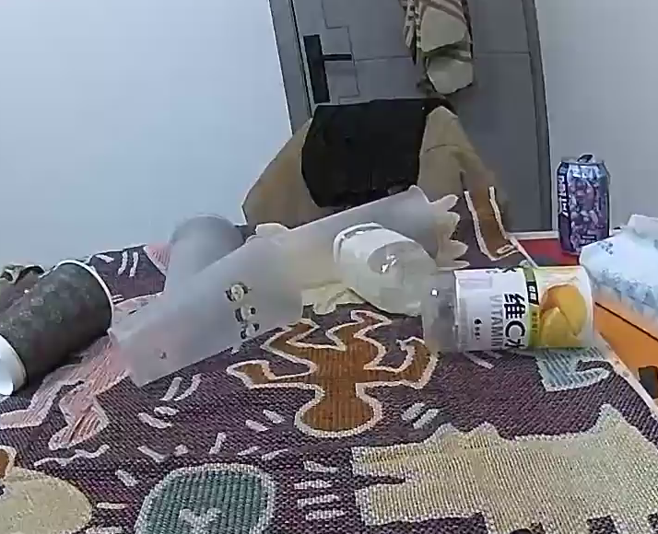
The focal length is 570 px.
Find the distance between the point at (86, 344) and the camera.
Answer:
0.53 metres
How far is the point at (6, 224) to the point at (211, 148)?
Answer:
0.86 metres
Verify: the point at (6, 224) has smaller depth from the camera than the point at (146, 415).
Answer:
No
